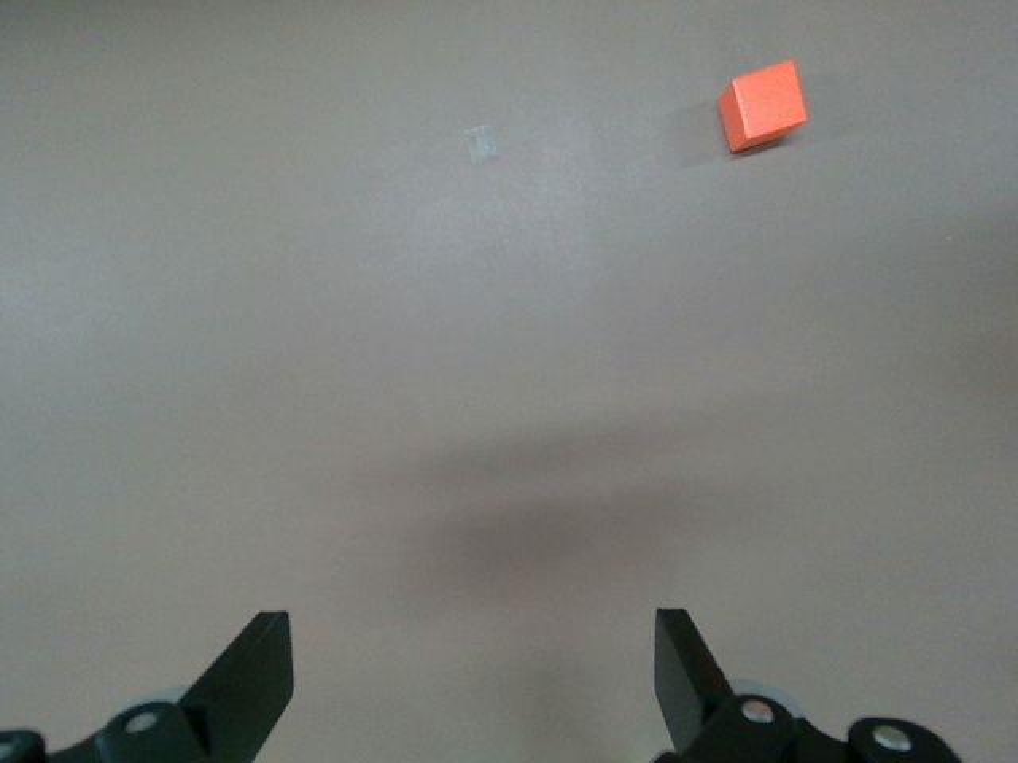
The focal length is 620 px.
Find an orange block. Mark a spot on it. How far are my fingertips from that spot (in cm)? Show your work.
Where the fingertips would meet: at (475, 621), depth ≈ 16.4 cm
Orange block: at (761, 107), depth ≈ 49.3 cm
Ahead = object depth - fingertip depth = 49.3 - 16.4 = 32.9 cm
Right of the fingertips ≈ 20.9 cm
Down from the fingertips ≈ -28.9 cm
Total distance = sqrt(ahead^2 + right^2 + down^2) = sqrt(32.9^2 + 20.9^2 + (-28.9)^2) = 48.5 cm
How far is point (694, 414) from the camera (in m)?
0.57
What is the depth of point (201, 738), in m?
0.11
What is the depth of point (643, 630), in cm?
60.7
